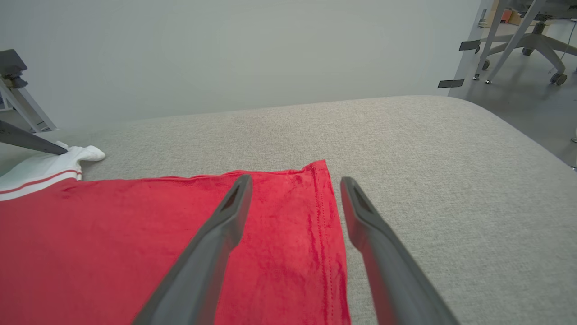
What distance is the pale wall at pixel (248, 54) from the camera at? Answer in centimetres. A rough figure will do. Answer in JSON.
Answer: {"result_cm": 53}
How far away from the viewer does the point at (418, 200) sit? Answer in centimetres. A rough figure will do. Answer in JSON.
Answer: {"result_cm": 19}
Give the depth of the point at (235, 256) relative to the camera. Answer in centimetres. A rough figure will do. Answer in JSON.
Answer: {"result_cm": 16}
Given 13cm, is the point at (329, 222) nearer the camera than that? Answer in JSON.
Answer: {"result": false}
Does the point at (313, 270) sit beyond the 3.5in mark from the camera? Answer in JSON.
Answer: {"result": true}
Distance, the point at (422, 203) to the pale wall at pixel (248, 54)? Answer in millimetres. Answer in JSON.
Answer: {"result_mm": 494}
